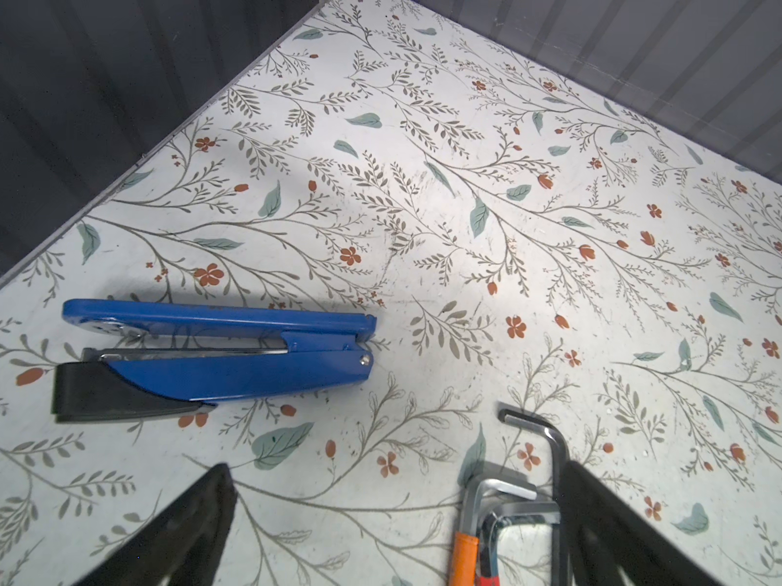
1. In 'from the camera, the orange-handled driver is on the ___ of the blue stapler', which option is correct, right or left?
right
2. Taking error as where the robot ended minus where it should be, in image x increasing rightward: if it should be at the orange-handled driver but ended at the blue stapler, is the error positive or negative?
negative
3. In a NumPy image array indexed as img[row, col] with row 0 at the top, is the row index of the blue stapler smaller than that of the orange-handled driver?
yes
